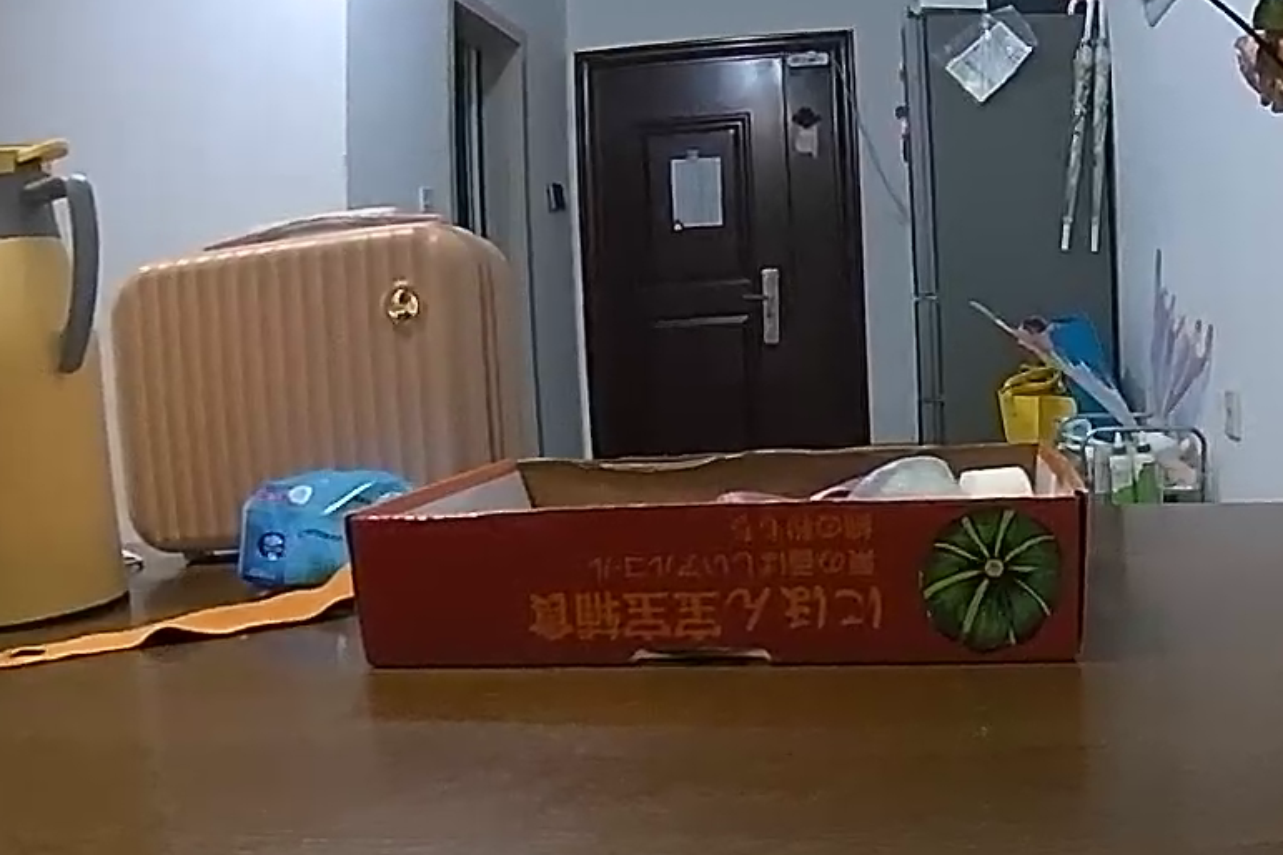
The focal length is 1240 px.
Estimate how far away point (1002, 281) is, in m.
3.28
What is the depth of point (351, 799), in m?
0.39
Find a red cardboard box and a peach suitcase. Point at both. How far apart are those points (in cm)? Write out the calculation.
Red cardboard box: at (546, 559), depth ≈ 52.5 cm
Peach suitcase: at (351, 333), depth ≈ 82.4 cm
Difference across the image ≈ 27.7 cm
Depth difference = 82.4 - 52.5 = 29.9 cm
Distance = √(difference across the image² + depth difference²) = √(27.7² + 29.9²) = 40.8 cm
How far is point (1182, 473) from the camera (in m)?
2.29
